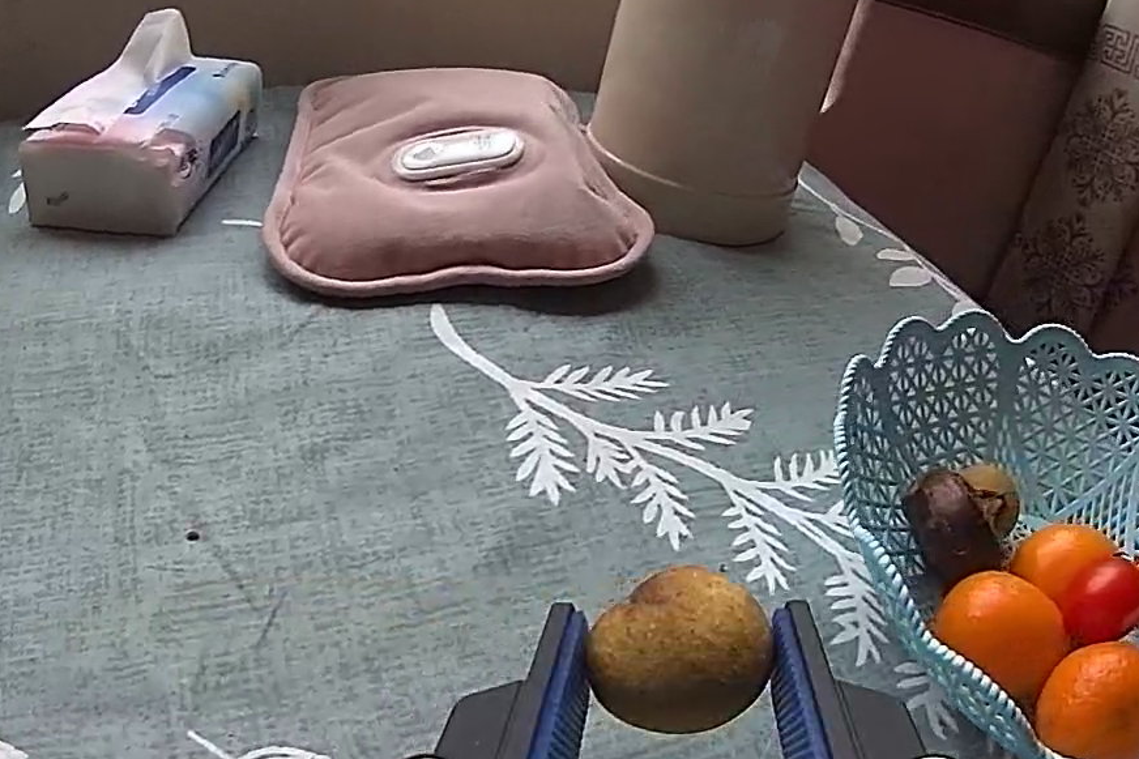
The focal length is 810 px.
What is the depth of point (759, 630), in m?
0.12
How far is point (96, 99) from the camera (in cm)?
29.9
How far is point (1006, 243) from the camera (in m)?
1.01
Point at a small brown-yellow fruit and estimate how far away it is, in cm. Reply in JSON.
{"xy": [675, 657], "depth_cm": 11.0}
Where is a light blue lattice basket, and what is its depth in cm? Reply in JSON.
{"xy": [1082, 427], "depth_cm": 31.3}
